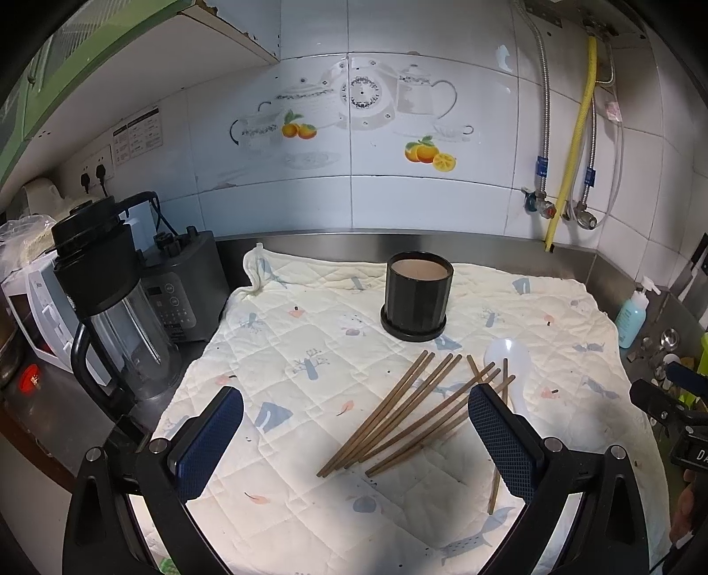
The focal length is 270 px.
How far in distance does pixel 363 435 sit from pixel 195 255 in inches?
14.37

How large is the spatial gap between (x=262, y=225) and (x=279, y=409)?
374mm

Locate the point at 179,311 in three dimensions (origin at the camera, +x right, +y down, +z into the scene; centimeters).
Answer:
(-28.8, 0.8, 38.4)

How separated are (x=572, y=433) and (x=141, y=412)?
2.060 ft

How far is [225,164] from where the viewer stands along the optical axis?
446 mm

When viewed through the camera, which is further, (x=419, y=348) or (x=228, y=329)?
(x=228, y=329)

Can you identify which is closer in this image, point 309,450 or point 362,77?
point 309,450

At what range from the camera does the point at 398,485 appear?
24.0 cm

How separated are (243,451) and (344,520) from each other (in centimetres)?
14.1

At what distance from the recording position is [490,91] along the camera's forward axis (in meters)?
0.345

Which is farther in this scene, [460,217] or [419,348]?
[460,217]

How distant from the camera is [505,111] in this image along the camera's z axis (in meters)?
0.364

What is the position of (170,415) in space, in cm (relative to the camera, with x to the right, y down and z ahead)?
(-25.7, 15.1, 29.6)

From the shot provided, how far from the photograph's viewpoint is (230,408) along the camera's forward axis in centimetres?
9.6

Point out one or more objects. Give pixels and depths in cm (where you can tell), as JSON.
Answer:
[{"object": "black-lidded glass blender jug", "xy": [110, 309]}, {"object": "round black saucer", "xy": [414, 335], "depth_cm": 41.7}]

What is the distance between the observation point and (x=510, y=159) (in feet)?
1.381

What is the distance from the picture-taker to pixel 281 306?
504 millimetres

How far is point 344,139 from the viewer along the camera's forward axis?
42.7cm
